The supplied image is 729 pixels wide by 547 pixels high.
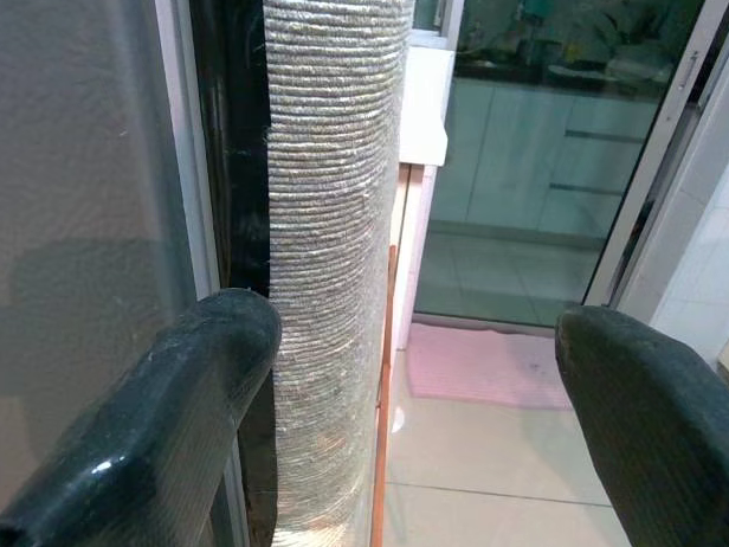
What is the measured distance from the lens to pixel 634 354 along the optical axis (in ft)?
0.25

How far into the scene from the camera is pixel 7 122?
10.1 cm

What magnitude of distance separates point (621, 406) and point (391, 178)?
7.7 cm

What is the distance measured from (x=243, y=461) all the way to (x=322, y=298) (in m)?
0.06

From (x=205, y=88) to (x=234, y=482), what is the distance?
4.41 inches

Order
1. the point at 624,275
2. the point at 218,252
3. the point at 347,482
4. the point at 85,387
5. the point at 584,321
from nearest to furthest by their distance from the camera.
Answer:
the point at 584,321 < the point at 218,252 < the point at 85,387 < the point at 347,482 < the point at 624,275

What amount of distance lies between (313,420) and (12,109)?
107 millimetres

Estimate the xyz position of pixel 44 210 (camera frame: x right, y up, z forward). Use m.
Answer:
(-0.075, 0.015, 0.111)

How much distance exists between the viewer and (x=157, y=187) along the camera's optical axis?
10.6 centimetres

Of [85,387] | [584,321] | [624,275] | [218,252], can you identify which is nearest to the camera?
[584,321]

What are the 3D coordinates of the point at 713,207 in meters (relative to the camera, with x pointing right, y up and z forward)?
(0.786, 0.148, 1.051)

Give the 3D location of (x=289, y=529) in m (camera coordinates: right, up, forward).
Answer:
(-0.026, -0.089, 0.163)

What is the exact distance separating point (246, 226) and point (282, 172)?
1.5cm

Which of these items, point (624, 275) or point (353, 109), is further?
point (624, 275)

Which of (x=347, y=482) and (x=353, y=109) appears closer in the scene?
(x=353, y=109)

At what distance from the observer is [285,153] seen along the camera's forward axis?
0.10 m

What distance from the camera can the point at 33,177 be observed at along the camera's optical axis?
0.351ft

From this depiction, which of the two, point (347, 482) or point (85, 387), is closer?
point (85, 387)

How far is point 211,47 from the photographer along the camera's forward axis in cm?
9.1

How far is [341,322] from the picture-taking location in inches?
5.15

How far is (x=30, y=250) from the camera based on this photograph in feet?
0.38

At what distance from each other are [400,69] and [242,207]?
4.7 centimetres

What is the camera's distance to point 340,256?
4.72 inches
